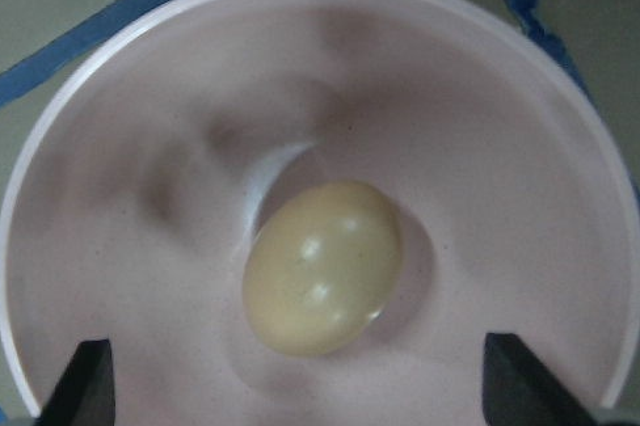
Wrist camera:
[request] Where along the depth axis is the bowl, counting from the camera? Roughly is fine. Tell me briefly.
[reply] Close to 0.18 meters.
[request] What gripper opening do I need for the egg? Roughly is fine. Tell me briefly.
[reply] roughly 0.05 meters
